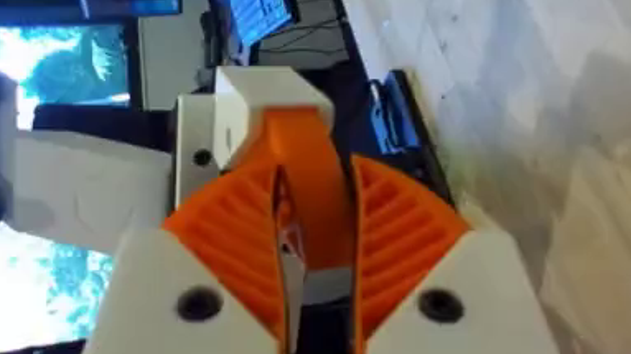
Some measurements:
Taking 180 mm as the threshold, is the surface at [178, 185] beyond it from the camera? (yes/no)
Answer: yes
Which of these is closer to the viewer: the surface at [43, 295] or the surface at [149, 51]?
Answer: The nearer one is the surface at [149, 51].
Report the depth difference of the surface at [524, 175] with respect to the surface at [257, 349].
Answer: Roughly 231 mm farther from the camera.
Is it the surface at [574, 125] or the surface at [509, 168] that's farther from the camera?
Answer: The surface at [509, 168] is farther.
